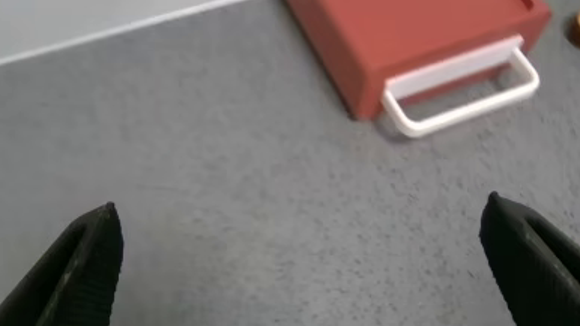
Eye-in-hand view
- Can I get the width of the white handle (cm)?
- roughly 6.0 centimetres
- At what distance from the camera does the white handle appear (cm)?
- roughly 47.0 centimetres
